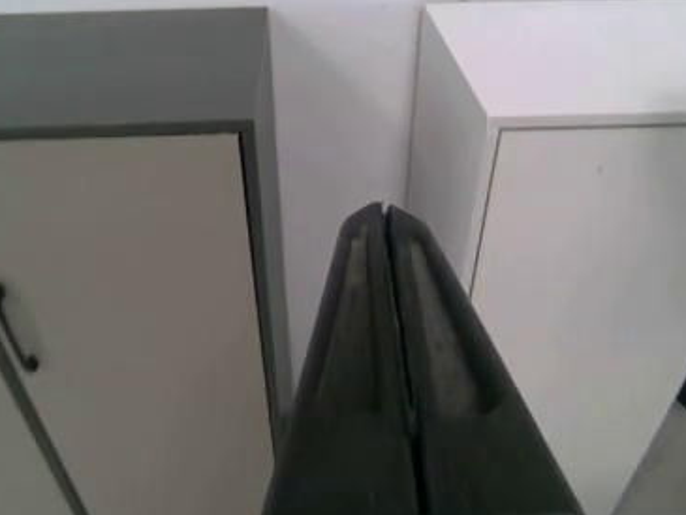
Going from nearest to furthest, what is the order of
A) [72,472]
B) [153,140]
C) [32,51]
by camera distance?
[153,140] → [32,51] → [72,472]

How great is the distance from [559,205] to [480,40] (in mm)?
181

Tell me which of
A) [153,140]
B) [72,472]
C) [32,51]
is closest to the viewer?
[153,140]

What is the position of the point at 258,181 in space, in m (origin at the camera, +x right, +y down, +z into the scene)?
(-0.065, -0.058, 0.465)

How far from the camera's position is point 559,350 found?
1.979ft

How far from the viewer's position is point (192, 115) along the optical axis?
44.1cm

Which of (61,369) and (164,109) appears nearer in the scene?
(164,109)

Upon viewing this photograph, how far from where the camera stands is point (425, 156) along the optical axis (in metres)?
0.669

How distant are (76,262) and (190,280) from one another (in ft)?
0.309

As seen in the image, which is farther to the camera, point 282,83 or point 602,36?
point 282,83

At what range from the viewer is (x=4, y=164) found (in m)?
0.441

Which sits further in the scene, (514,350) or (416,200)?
(416,200)

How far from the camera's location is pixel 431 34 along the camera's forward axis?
24.25 inches

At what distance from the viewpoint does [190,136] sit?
0.439 meters

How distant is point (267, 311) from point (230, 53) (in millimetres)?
231

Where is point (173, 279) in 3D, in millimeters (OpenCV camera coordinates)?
(-145, 19, 519)

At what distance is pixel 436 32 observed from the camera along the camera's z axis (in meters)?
0.597

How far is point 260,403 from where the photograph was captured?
631 mm

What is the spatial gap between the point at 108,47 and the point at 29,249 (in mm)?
195

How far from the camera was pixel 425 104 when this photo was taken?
0.658m

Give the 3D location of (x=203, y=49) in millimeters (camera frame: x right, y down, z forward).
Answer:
(-125, -186, 541)

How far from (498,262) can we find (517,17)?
0.868 feet

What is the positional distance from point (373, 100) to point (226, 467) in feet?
1.513
